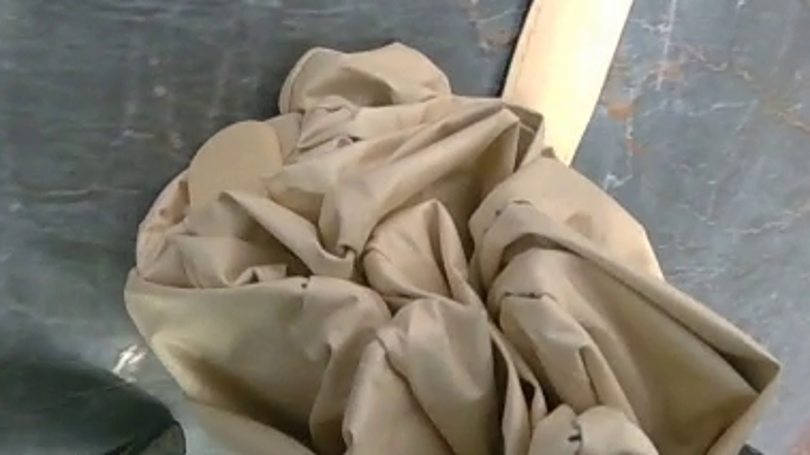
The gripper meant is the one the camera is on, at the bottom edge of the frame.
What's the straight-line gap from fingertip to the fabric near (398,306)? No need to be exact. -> 5 cm
